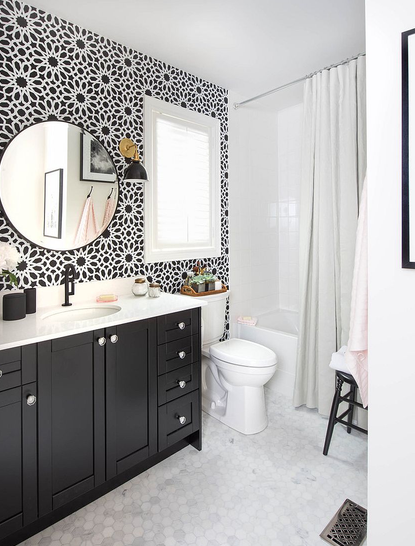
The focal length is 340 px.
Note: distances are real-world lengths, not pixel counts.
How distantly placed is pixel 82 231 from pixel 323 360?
1.89 meters

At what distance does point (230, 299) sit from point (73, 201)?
1.62 metres

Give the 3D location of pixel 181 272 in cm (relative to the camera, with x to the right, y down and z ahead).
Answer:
(-21, 0, 273)

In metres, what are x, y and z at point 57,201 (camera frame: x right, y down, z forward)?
(-0.89, -0.42, 2.02)

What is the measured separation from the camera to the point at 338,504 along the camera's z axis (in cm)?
171

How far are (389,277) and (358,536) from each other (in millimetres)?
1176

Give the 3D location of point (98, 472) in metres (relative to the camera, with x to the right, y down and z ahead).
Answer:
(-0.54, 0.98, 1.68)

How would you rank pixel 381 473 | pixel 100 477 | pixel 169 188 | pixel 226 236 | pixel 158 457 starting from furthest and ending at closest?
pixel 226 236 > pixel 169 188 > pixel 158 457 > pixel 100 477 > pixel 381 473

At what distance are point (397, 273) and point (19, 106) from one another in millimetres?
2011

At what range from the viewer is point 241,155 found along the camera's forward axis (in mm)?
3193

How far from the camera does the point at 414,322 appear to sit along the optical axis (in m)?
1.21

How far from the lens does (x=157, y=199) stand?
254cm

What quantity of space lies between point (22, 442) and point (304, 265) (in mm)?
2063

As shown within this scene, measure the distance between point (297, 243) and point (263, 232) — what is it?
15.5 inches

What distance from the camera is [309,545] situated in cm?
148

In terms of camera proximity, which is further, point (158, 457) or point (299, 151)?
point (299, 151)

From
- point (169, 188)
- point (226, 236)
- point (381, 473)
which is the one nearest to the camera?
point (381, 473)

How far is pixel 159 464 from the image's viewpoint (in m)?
2.04

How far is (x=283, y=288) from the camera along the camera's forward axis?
3746 millimetres

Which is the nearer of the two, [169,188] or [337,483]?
[337,483]

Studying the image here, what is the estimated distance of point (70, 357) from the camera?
1.55 meters

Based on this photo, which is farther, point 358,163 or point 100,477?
point 358,163

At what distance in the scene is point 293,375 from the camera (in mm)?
2835
